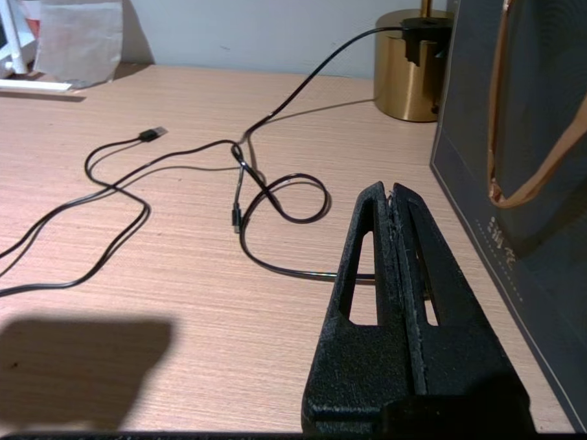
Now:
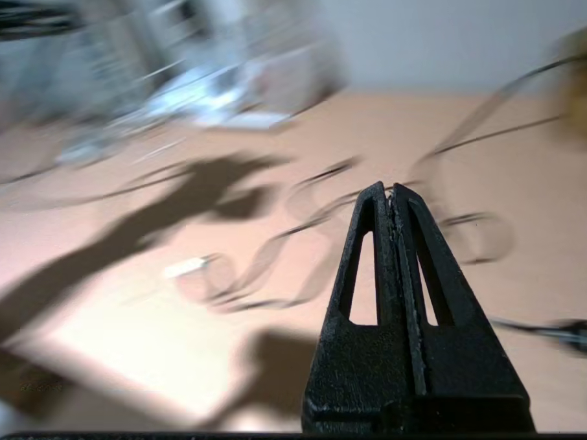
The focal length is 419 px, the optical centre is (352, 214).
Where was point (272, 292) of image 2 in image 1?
[32, 274]
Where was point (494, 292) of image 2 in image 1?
[310, 248]
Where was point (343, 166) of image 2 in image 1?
[143, 137]
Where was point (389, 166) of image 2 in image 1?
[203, 138]
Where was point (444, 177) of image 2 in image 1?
[259, 147]
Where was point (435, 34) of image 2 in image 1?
[250, 10]
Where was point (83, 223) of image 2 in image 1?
out of view
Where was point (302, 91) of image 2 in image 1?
[96, 58]
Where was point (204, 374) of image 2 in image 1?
out of view
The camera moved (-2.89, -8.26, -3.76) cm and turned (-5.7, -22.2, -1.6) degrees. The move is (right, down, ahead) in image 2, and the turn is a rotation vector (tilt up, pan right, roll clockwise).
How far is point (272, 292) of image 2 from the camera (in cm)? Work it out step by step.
Same point in image 1: (32, 274)
Lens distortion: small
Corrected for the turn = (32, 274) rotated by (5.7, 22.2, 1.6) degrees = (239, 219)
Disparity in y = 219 − 292 = -73 px
Pixels from centre = 219 − 214 = 5 px
Depth = (focal length × move down − pixels from centre × move ahead) ÷ disparity = (419 × (-8.26) − 5 × (-3.76)) ÷ (-73) = (-3460.94 − (-18.8)) ÷ (-73) = -3442.14 ÷ (-73) = 47.2 cm
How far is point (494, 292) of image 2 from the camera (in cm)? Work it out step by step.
Same point in image 1: (310, 248)
Lens distortion: small
Corrected for the turn = (310, 248) rotated by (5.7, 22.2, 1.6) degrees = (476, 207)
Disparity in y = 207 − 292 = -85 px
Pixels from centre = 207 − 214 = -7 px
Depth = (focal length × move down − pixels from centre × move ahead) ÷ disparity = (419 × (-8.26) − (-7) × (-3.76)) ÷ (-85) = (-3460.94 − 26.32) ÷ (-85) = -3487.26 ÷ (-85) = 41.0 cm
